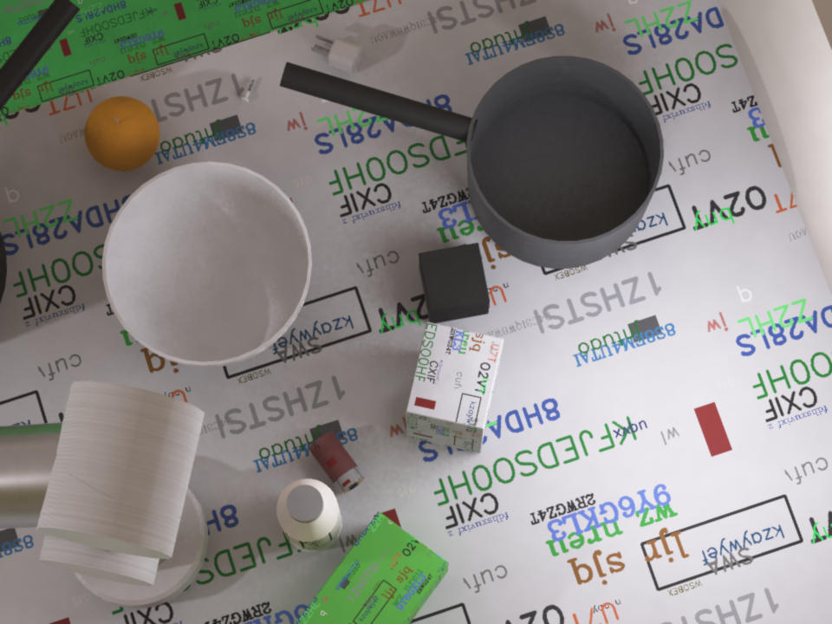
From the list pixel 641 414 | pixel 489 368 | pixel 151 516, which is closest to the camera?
pixel 151 516

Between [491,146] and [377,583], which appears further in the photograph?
[491,146]

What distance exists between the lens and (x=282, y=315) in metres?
1.927

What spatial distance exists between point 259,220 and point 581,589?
0.431 metres

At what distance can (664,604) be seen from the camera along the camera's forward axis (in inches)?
74.80

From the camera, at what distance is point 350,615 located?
1831 mm

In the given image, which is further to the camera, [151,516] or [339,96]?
[339,96]

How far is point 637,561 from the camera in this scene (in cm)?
190.8

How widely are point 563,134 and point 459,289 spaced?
189 mm

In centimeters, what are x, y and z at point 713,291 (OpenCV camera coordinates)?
(26.5, -1.8, 196.2)

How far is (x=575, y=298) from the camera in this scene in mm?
1961

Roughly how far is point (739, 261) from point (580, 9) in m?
0.277

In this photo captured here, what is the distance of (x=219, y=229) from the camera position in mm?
1969

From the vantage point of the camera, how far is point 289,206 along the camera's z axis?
6.254 ft

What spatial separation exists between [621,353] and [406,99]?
29.5 centimetres

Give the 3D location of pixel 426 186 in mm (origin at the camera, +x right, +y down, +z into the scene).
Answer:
(10, -113, 1985)

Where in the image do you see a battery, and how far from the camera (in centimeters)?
(336, 463), 190.3 centimeters

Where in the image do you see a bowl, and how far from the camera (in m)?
(207, 264), 1.966 m

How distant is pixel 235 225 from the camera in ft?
6.451
